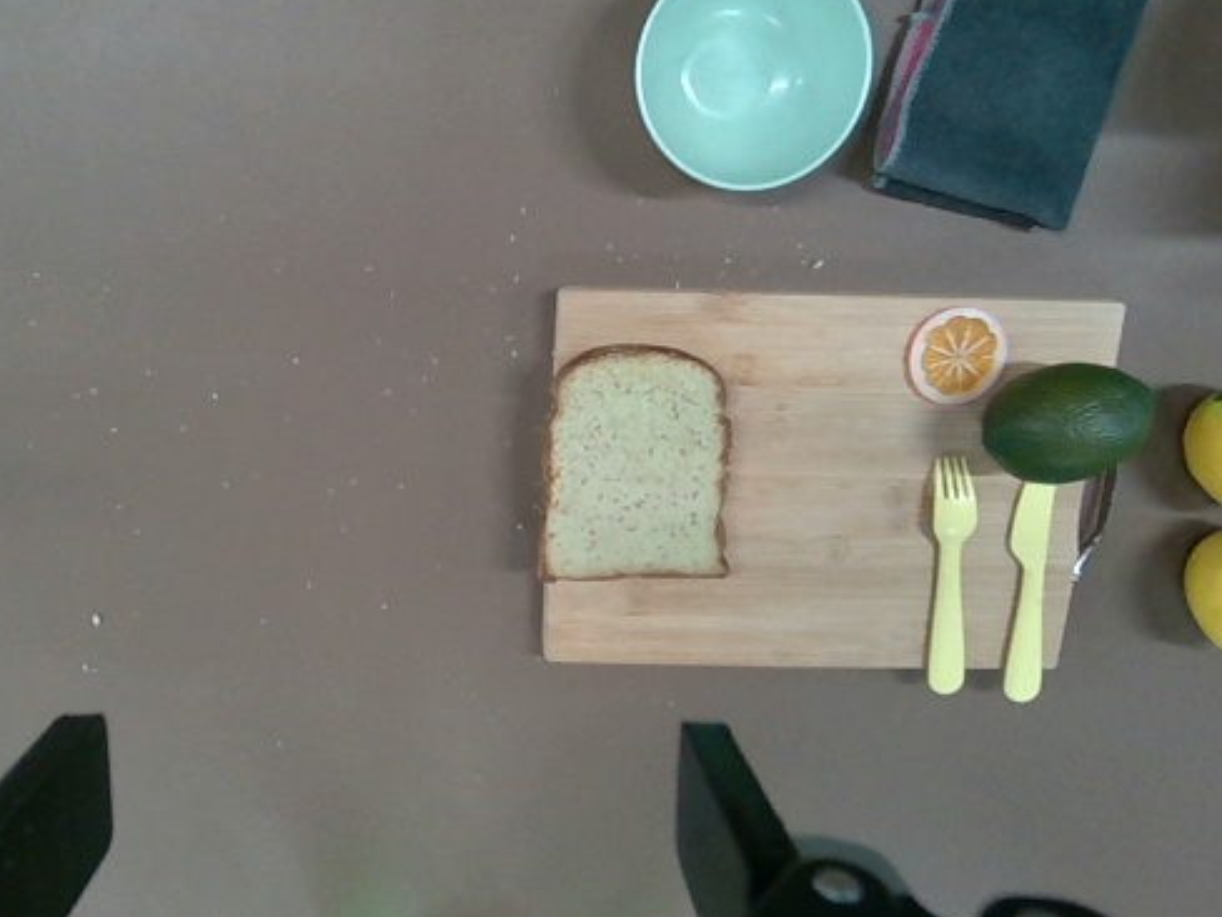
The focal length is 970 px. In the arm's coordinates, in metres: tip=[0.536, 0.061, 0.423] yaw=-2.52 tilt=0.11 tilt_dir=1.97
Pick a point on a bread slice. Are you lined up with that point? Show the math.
Bread slice: pixel (637, 444)
Where the gripper would land: (458, 332)
Gap right in the image ~ 0.103 m
Gap up in the image ~ -0.064 m
Image right, in the arm's axes = (cos(yaw), sin(yaw)) = (cos(-2.52), sin(-2.52)) = (-0.813, -0.582)
Image up, in the arm's axes = (-sin(yaw), cos(yaw)) = (0.582, -0.813)
Move = gap right * image right + gap up * image up = 0.103 * (-0.813, -0.582) + (-0.064) * (0.582, -0.813) = (-0.121, -0.008) m
New position = tip + move = (0.536, 0.061) + (-0.121, -0.008) = (0.415, 0.053) m
Length of the move = sqrt((-0.121)**2 + (-0.008)**2) = 0.121 m
Lined up (within 0.02 m)? 0.121 >= 0.02, so no
